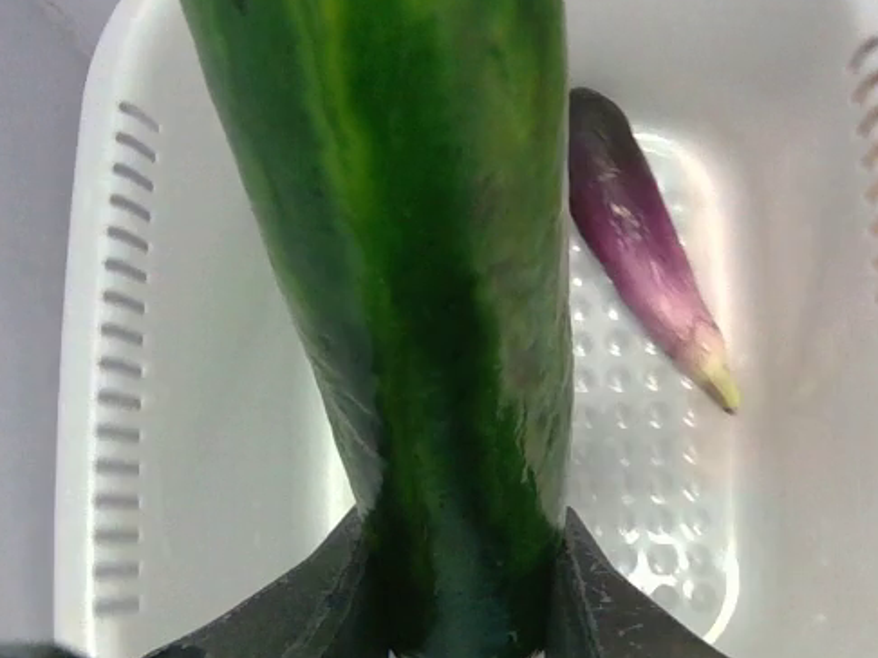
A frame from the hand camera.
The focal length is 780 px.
Input: How far is the long green vegetable at 387,87 from the end effector fingertips, in inches?
Output: 4 in.
